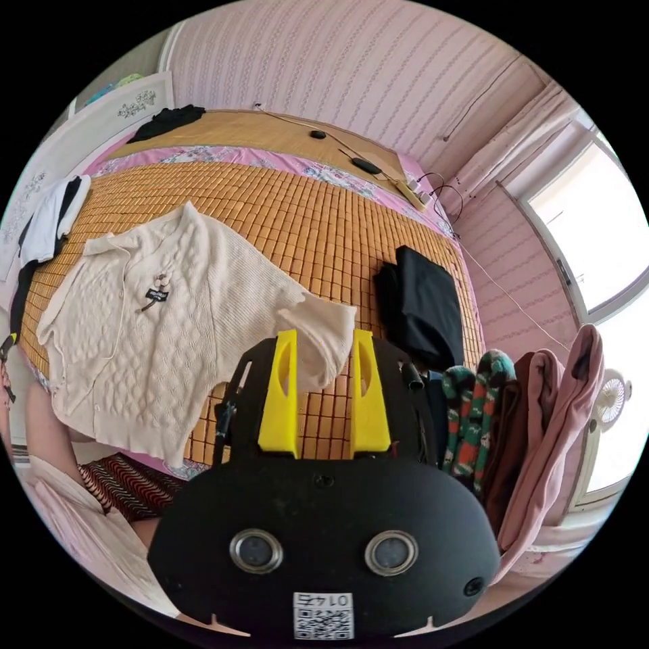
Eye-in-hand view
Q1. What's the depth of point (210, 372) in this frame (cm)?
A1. Maybe 30.4 centimetres.

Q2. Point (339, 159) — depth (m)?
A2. The depth is 0.734 metres.

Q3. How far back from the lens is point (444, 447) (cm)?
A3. Estimated at 26.0 centimetres.

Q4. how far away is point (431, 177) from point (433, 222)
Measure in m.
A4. 1.096 metres or so.

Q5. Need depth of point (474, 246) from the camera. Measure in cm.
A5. It's 121.1 centimetres away.

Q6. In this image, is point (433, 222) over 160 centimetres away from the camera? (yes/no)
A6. No.

